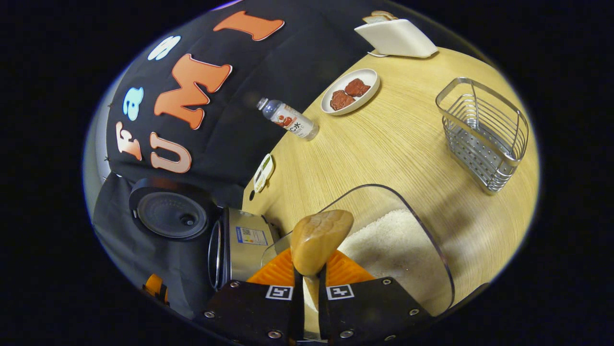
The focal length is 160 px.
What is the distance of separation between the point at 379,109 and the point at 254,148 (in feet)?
2.077

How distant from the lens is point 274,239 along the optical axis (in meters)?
0.286

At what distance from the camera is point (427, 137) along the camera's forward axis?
0.578ft

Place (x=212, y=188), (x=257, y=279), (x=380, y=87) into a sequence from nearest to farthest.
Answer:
(x=257, y=279) < (x=380, y=87) < (x=212, y=188)

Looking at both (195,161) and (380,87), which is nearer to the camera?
(380,87)

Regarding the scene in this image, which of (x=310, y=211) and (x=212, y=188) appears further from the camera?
(x=212, y=188)

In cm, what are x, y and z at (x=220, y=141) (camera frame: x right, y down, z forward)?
(-42.9, -19.1, 64.9)

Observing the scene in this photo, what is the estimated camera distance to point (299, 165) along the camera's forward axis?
17.59 inches

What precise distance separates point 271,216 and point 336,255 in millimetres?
375

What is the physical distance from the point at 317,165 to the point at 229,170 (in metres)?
0.639

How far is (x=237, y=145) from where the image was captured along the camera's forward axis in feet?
2.288

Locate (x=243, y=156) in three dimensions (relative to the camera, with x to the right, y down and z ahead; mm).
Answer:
(-341, -115, 762)

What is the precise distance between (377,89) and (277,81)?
1.351ft

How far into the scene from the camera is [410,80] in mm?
220

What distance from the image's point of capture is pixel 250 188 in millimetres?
784

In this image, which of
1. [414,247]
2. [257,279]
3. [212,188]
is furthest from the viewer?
[212,188]

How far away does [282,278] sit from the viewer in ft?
0.266

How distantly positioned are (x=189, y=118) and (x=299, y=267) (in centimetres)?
76.5

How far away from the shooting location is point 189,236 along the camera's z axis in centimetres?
31.3

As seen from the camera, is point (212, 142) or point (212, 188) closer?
point (212, 142)

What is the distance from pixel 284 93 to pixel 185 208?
585 millimetres

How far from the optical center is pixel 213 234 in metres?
0.342

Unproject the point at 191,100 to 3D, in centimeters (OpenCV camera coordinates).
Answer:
(-50.4, -36.9, 43.6)
